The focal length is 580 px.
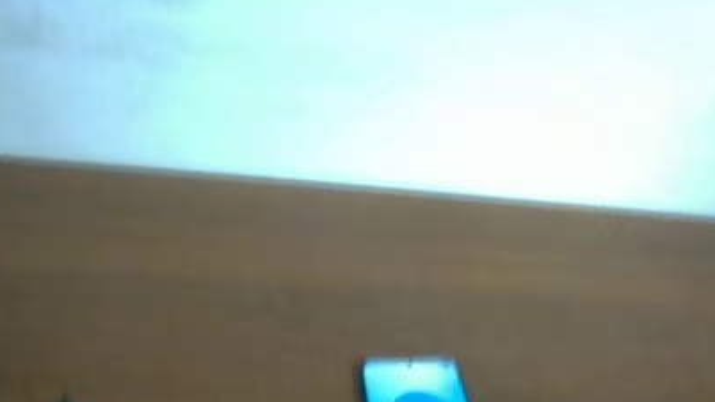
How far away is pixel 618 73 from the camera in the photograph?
22.39 inches

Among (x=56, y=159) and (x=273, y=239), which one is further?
(x=56, y=159)

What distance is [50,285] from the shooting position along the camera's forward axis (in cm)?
43.8

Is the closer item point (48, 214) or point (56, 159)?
point (48, 214)

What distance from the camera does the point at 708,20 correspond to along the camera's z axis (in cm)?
54.3

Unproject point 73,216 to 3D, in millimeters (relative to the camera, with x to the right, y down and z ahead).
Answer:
(-249, 14, 503)

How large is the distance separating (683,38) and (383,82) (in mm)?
284

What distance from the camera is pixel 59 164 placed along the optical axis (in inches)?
22.07

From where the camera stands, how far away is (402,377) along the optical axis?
0.412 metres

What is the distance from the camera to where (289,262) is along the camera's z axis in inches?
19.74

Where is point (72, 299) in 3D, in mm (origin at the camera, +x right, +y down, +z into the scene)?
(-216, 75, 430)

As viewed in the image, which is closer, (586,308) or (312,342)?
(312,342)

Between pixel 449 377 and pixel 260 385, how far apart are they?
0.452 feet

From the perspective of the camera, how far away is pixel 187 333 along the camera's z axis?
42.1 cm

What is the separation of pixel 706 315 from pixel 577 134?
0.710 ft

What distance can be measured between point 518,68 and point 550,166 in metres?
0.128

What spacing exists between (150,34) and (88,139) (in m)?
0.130

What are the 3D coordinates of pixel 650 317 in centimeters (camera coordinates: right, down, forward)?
(26.8, 10.7, 52.1)

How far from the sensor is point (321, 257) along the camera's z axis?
51.5 centimetres

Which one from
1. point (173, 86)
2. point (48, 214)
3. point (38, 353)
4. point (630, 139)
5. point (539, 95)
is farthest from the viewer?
point (630, 139)

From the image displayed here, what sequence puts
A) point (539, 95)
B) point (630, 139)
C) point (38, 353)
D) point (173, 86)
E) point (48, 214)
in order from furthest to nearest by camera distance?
point (630, 139), point (539, 95), point (173, 86), point (48, 214), point (38, 353)

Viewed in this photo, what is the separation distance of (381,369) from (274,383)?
0.256 feet

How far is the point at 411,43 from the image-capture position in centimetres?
53.3
